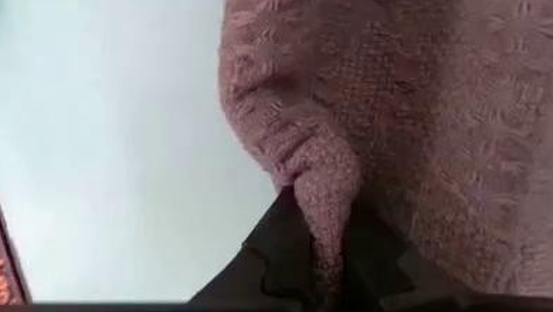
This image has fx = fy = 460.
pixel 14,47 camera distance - 22 cm.
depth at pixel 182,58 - 17 cm.
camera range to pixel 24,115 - 23 cm.
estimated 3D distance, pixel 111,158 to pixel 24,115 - 6 cm.
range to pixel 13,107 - 23 cm.
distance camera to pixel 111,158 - 21 cm.
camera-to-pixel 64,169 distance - 23 cm.
